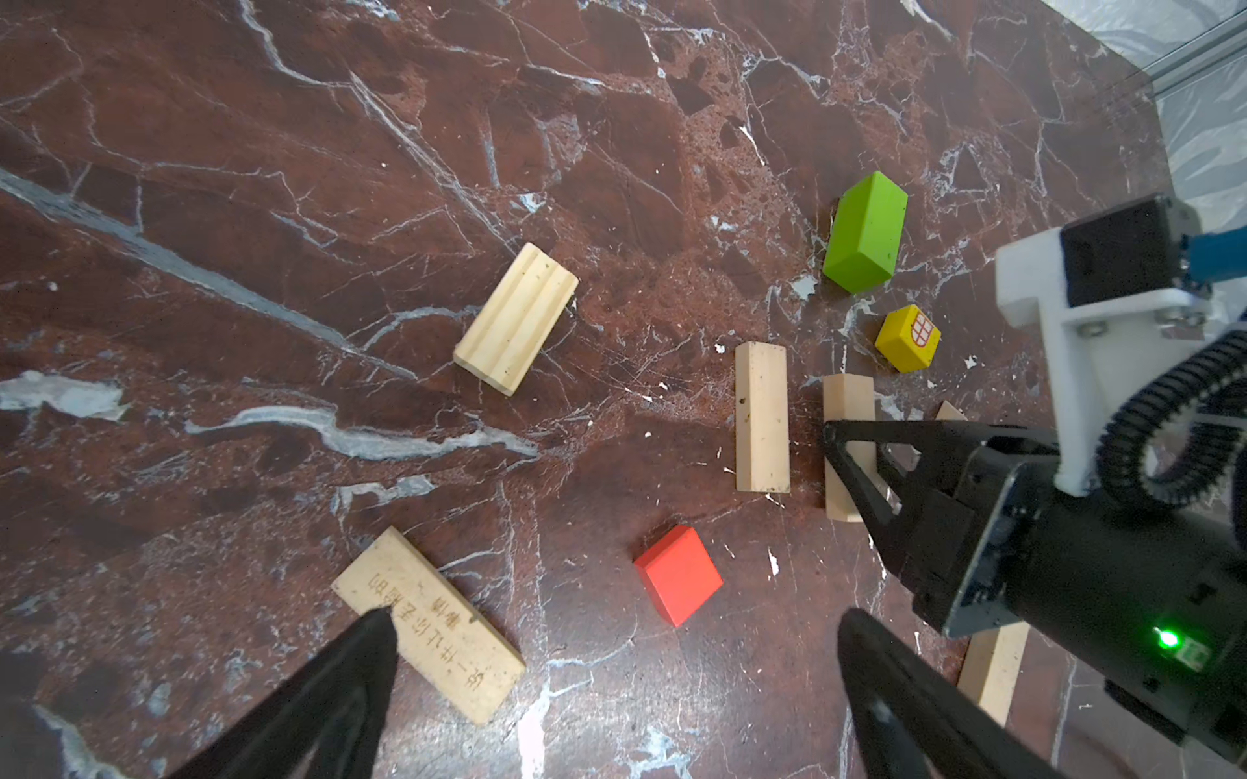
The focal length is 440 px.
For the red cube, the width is 3.3 cm.
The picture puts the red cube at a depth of 20.1 cm.
